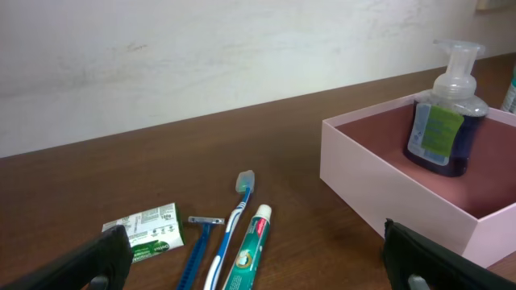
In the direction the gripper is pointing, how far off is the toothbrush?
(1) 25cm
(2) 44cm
1
